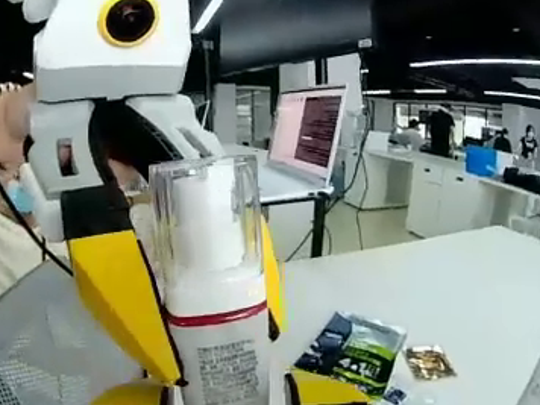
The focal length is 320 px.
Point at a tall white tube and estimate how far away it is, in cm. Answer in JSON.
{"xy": [205, 197], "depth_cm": 7.8}
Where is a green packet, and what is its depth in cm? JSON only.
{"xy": [357, 348], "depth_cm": 38.2}
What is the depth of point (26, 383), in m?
0.204
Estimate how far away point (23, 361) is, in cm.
21.2
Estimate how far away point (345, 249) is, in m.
2.577
